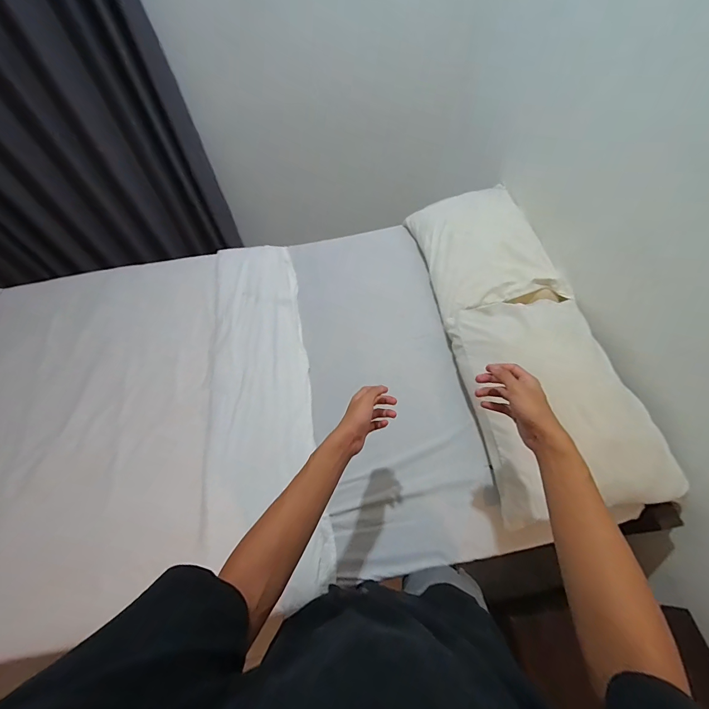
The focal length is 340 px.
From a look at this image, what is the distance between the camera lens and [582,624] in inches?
14.19

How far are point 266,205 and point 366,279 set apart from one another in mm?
728

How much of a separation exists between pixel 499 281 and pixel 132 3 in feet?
4.70

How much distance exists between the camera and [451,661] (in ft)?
1.02

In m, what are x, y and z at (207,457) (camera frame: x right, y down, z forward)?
(-0.395, 0.277, 0.909)

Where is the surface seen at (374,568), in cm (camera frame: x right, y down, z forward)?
(4.8, 50.8, 80.0)

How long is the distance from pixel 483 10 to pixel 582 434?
4.533ft

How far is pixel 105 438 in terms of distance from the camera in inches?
40.48

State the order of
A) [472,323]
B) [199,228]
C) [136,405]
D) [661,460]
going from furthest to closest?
[199,228] → [136,405] → [472,323] → [661,460]

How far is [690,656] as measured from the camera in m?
0.70

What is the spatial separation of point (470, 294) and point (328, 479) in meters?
0.76

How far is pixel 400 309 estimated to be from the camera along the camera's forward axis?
55.84 inches

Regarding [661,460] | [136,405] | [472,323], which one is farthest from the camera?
[136,405]

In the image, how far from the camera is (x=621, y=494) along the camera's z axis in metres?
0.72

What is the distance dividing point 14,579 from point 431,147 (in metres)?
1.86

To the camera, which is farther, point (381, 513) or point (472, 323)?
point (472, 323)

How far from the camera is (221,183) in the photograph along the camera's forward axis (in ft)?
5.16

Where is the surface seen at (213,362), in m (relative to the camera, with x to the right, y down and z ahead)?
(-0.461, 0.026, 1.101)

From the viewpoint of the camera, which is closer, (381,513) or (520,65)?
(381,513)

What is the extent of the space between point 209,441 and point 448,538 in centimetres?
66.4

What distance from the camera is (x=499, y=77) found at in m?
1.21

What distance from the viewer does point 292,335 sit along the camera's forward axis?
113.0 centimetres
